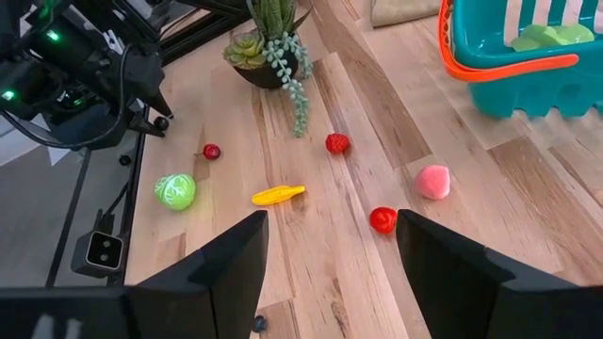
<question>Suppose the strawberry at 337,141 gets towed away from the small red berry at 212,152. Which side of the strawberry at 337,141 is at the front, right or left?</question>
<answer>right</answer>
<question>To get the red tomato at 383,216 sharp after focusing on the small red berry at 212,152, would the focus have to move closer in?</question>
<answer>yes</answer>
<question>If crop_x is updated from the small red berry at 212,152's center x to the strawberry at 337,141's center x, does the crop move toward the left or right?</question>
<answer>right</answer>
<question>Flicking between left and right images of a stereo camera here, which would appear to jump less: the red tomato at 383,216 or the small red berry at 212,152?</question>
<answer>the small red berry</answer>
<question>If a printer prints this photo starting from its bottom edge, which of the strawberry at 337,141 or the red tomato at 383,216 gets printed first?</question>
<answer>the red tomato</answer>
